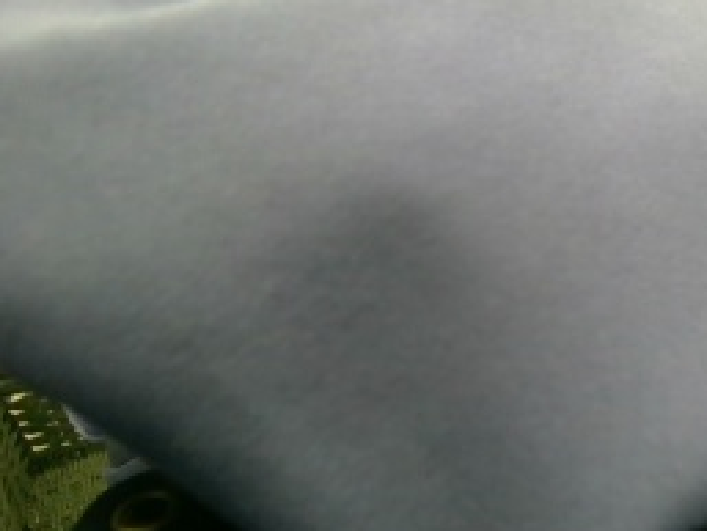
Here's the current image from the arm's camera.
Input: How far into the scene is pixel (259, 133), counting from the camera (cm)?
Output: 5.3 centimetres
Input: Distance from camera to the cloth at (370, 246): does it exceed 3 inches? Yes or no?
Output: no
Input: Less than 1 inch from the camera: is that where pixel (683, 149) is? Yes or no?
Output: no
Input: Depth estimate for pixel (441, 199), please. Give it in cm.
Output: 5.1 centimetres
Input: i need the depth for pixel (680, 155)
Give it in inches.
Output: 2.1 inches
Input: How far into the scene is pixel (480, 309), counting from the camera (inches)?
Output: 2.0 inches
